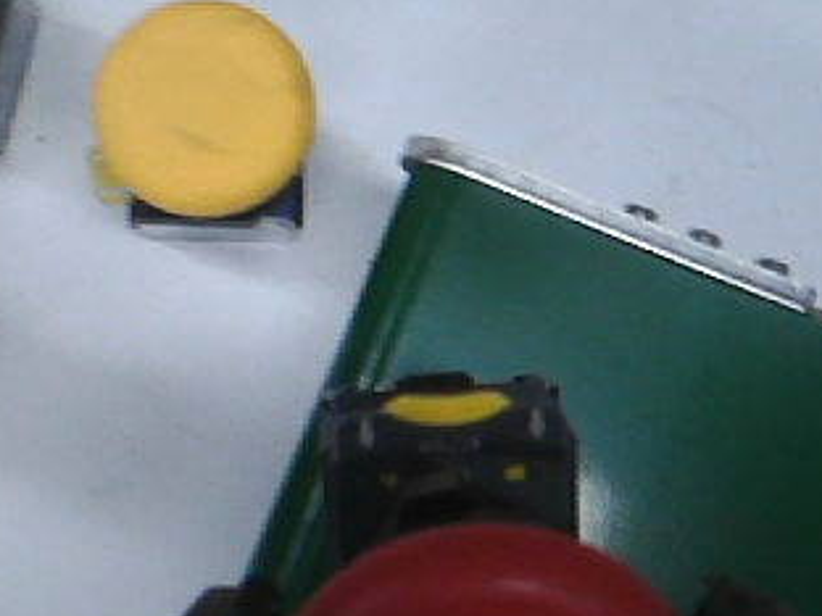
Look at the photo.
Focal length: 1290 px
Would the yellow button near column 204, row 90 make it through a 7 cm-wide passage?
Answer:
Yes.
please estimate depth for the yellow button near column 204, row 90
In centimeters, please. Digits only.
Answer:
22
